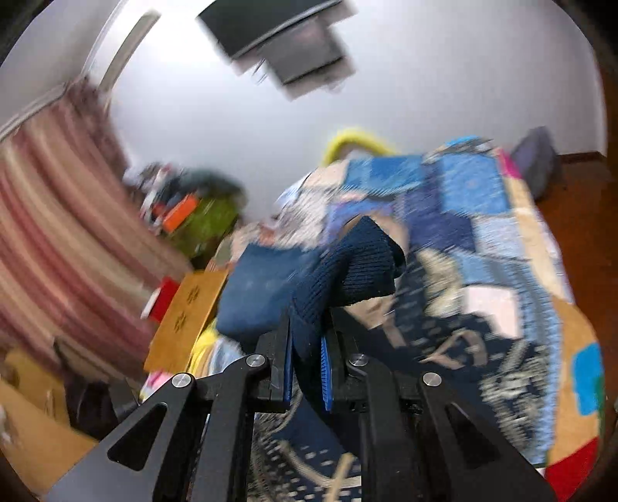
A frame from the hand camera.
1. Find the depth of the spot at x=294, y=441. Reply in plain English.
Maybe 28.9cm.
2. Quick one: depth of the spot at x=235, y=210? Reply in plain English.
Depth: 183.0cm.
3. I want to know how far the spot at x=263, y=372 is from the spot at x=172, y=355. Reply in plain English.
The distance is about 85.9cm.
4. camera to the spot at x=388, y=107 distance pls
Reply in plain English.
107.0cm, roughly.
